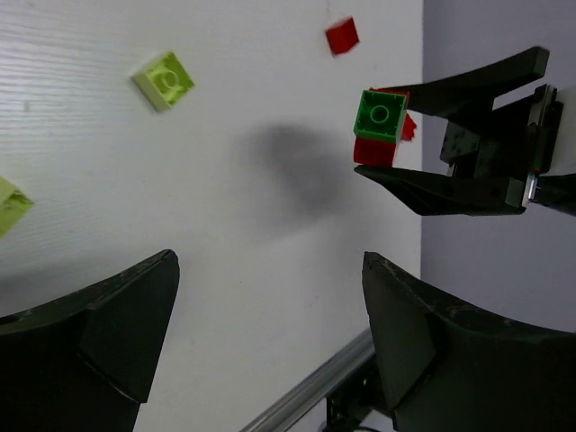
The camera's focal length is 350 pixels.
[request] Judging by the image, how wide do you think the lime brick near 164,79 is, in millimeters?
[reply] 38 millimeters
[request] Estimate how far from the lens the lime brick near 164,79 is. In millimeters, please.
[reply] 270 millimeters
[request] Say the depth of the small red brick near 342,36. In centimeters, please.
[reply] 42.0 centimeters
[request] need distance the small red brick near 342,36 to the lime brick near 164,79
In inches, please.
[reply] 9.8 inches
